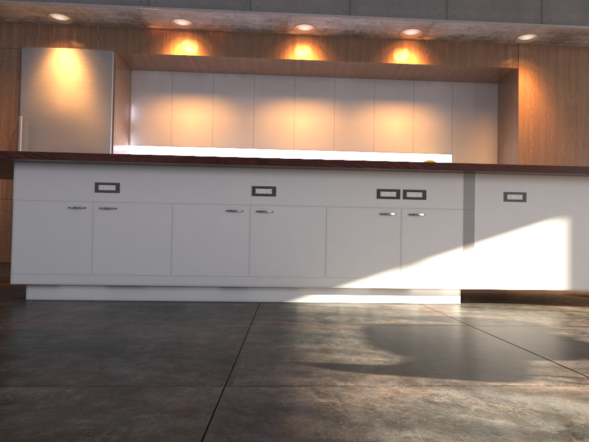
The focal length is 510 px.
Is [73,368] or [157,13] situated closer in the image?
[73,368]

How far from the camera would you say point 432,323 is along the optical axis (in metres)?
2.62

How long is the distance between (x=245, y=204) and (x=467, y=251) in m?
1.56

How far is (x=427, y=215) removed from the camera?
11.5ft

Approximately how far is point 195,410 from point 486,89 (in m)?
6.05

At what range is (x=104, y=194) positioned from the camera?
3383 millimetres

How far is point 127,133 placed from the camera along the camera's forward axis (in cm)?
596

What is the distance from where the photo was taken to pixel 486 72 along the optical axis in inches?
234

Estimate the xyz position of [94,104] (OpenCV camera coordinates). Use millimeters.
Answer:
(-2362, -1356, 5412)

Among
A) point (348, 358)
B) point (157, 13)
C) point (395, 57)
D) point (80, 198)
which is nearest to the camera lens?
point (348, 358)

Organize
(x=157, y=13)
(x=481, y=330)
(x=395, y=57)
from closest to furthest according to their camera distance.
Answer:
(x=481, y=330)
(x=157, y=13)
(x=395, y=57)

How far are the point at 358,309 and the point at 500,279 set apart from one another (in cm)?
110

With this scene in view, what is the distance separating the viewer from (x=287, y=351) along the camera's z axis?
1.87 meters

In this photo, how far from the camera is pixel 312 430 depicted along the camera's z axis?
42.7 inches

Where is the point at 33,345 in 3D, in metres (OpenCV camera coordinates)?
(-1.07, 0.43, 1.92)

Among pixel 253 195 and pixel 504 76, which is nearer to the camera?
pixel 253 195

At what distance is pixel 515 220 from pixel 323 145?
10.1 ft

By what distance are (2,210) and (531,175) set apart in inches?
203

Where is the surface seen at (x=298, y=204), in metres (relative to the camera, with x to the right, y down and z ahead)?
(-0.12, -0.19, 3.46)

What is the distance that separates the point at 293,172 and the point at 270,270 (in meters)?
0.68

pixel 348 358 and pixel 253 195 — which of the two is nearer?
pixel 348 358

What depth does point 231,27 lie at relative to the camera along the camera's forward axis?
546cm

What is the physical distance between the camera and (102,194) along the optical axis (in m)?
3.38
